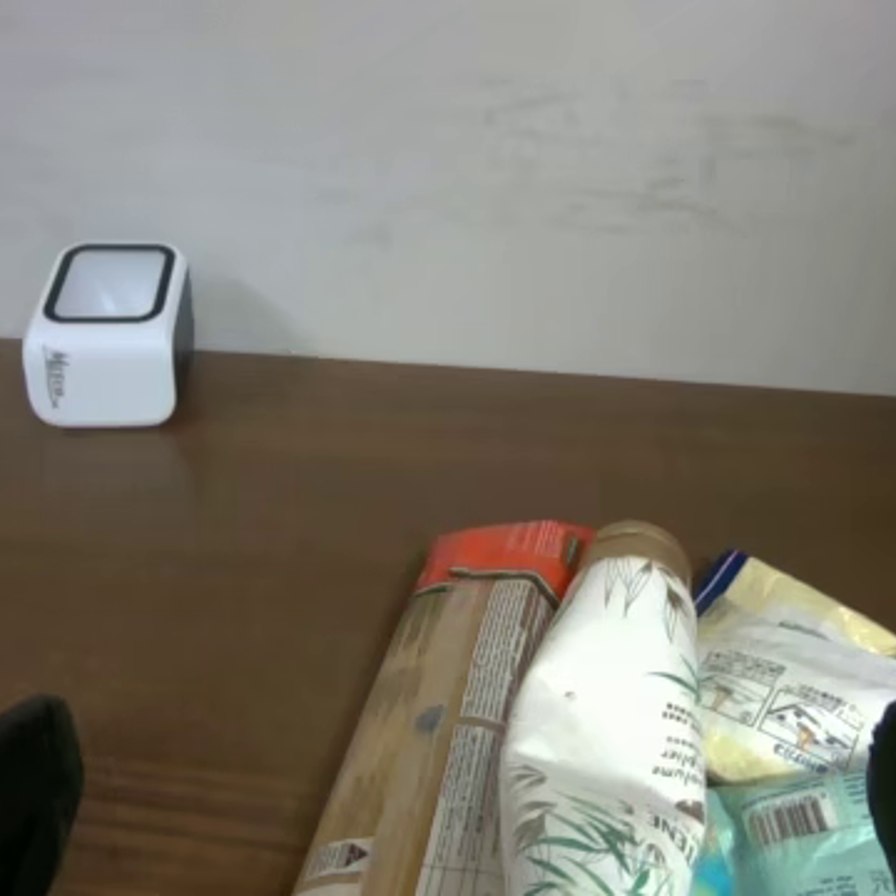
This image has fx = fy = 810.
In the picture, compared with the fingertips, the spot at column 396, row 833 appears lower.
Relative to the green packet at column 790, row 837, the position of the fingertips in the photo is higher.
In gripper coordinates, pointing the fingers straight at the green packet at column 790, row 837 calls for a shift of 3.8 in right and 5.4 in down.
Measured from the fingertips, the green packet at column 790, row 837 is 7.7 in away.
